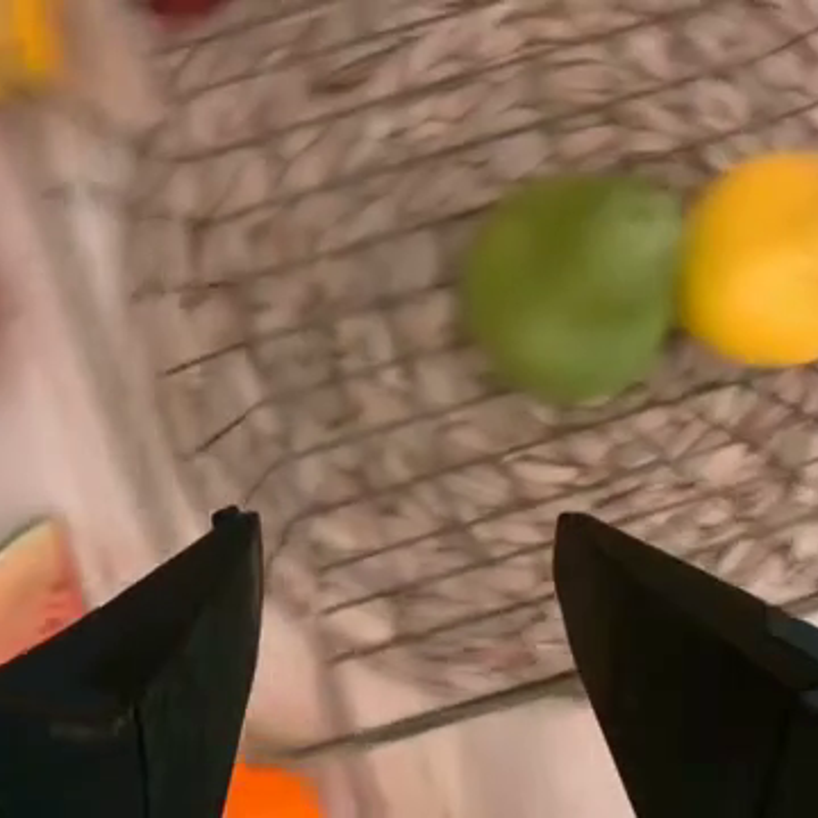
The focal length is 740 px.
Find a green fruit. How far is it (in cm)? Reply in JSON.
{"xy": [571, 287], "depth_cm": 22.8}
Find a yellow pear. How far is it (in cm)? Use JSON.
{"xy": [798, 251], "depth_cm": 23.4}
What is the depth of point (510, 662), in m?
0.332
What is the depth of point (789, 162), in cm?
25.3
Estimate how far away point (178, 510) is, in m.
0.322
